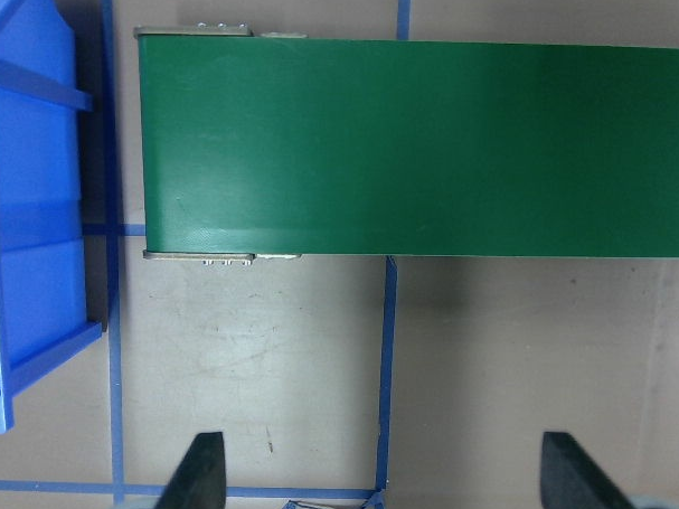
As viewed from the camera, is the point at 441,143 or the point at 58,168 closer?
the point at 441,143

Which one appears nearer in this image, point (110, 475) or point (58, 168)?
point (58, 168)

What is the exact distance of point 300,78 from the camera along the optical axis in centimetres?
36.4

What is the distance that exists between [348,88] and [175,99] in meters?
0.121

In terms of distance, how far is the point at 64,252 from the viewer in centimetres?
40.9

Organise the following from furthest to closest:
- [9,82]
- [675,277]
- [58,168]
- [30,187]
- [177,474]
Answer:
[675,277], [58,168], [30,187], [9,82], [177,474]

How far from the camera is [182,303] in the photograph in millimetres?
453

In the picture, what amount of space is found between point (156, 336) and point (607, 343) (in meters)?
0.402

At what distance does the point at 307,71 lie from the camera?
1.190 feet

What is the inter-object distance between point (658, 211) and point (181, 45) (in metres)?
0.360

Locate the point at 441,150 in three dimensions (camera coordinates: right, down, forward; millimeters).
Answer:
(73, -75, 371)

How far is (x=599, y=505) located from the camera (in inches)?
4.35

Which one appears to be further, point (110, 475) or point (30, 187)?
point (110, 475)

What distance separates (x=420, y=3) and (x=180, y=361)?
1.196ft

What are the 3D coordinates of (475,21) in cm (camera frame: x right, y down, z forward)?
(11.2, -19.0, 42.3)

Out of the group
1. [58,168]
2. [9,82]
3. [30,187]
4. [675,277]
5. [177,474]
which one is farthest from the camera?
[675,277]

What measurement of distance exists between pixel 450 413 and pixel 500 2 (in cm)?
35.4

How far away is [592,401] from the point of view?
0.468 m

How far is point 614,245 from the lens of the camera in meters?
0.380

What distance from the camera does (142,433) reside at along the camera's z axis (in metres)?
0.469

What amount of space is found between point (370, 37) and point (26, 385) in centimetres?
36.1

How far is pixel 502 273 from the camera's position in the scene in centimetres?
45.2

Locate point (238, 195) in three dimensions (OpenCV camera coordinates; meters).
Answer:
(-0.072, -0.043, 0.373)
